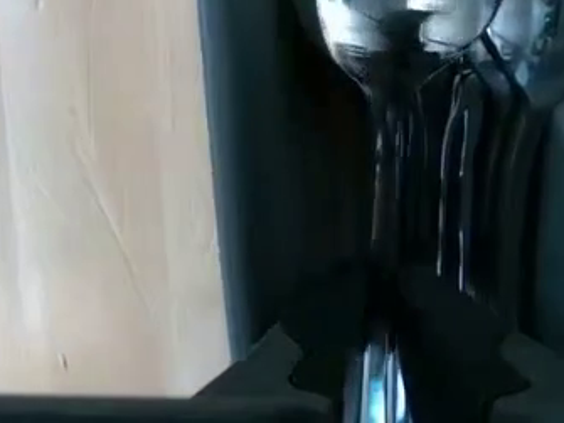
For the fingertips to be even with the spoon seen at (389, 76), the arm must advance 0.006 m.
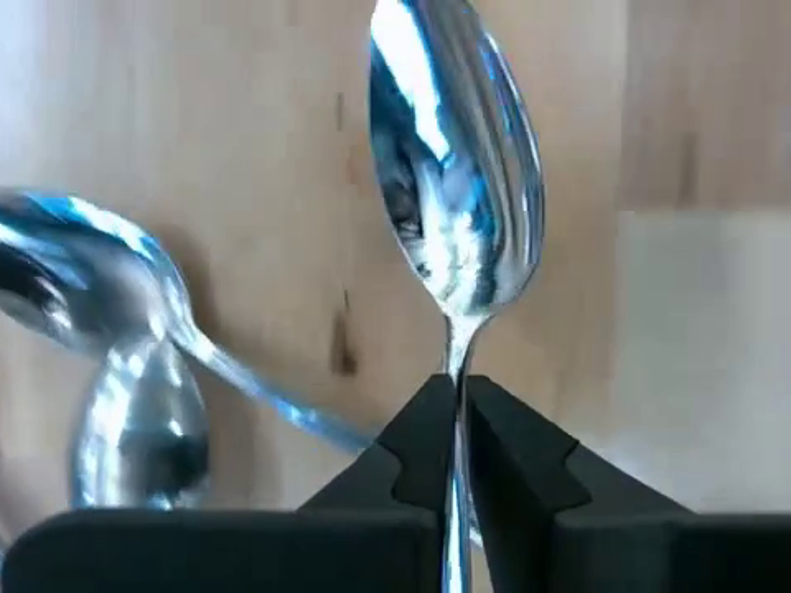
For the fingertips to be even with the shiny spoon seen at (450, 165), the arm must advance 0.010 m.
